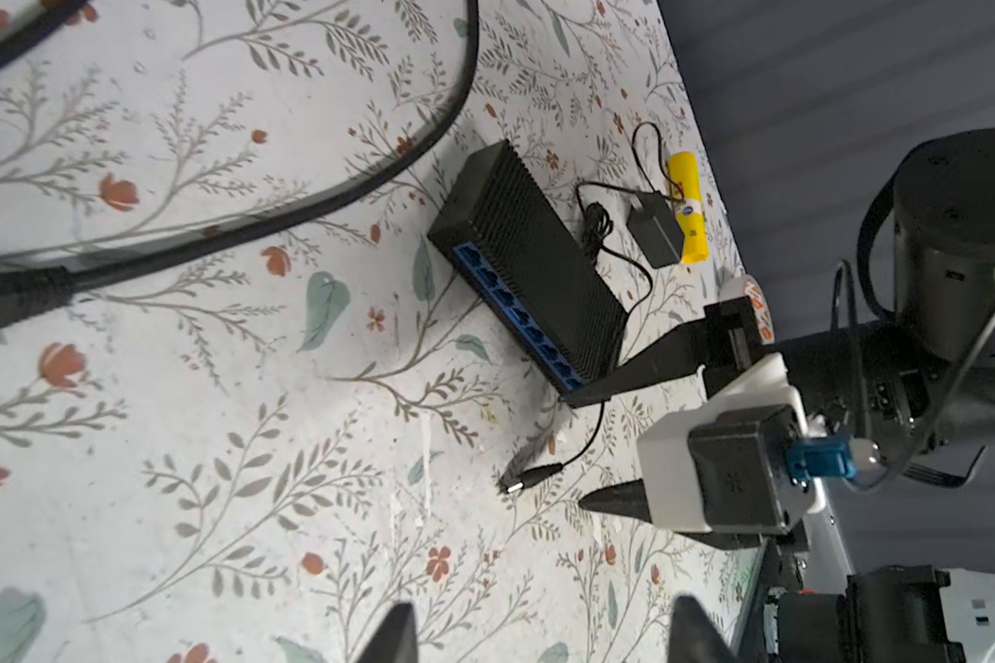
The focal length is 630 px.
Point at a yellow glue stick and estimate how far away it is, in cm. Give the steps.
Position in the image: (681, 170)
Endpoints: (680, 152), (695, 262)
Size in pixels = √((695 − 680)² + (262 − 152)²) = 111 px
Real size ≈ 10.0 cm
Depth = focal length × real size ÷ size in pixels = 630 × 10.0 ÷ 111 = 56.8 cm
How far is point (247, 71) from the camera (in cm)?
24.9
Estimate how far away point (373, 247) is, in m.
0.281
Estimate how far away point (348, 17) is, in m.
0.302
